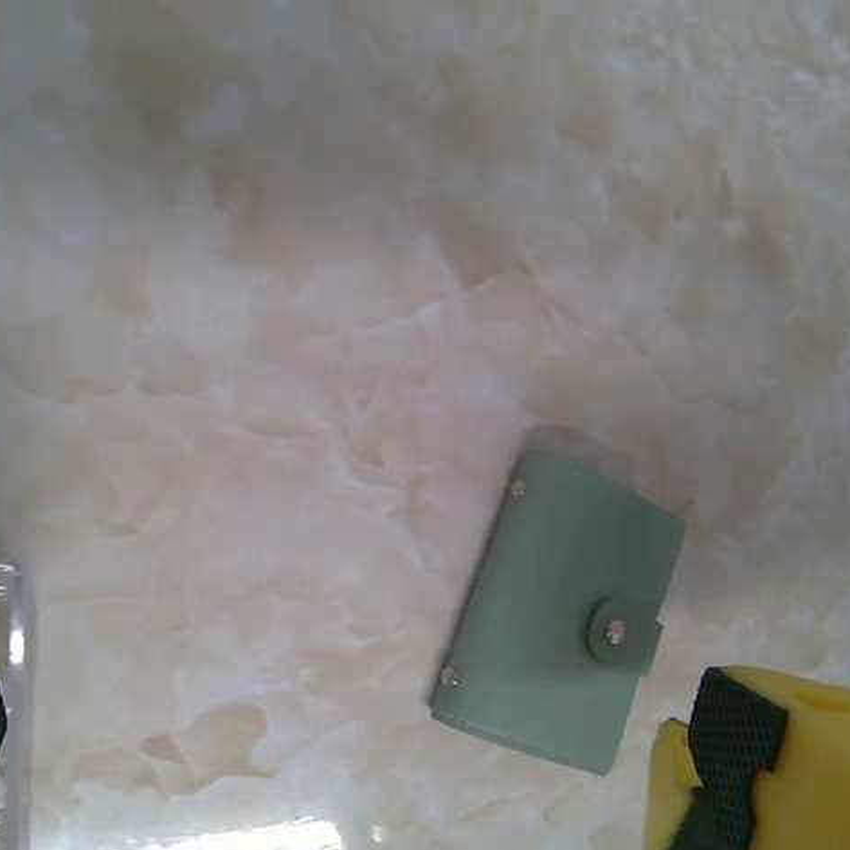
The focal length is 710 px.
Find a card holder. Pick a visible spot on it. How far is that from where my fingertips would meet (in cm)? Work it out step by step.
Where the fingertips would meet: at (347, 696), depth ≈ 9.4 cm
Card holder: at (559, 631), depth ≈ 26.6 cm
Forward = object depth − fingertip depth = 26.6 − 9.4 = 17.2 cm
Right of the fingertips ≈ 8.1 cm
Down from the fingertips ≈ 3.8 cm
Straight-line distance = √(forward² + right² + down²) = √(17.2² + 8.1² + 3.8²) = 19.4 cm
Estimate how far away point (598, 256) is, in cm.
29.0
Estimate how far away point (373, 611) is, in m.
0.250
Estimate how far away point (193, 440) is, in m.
0.226
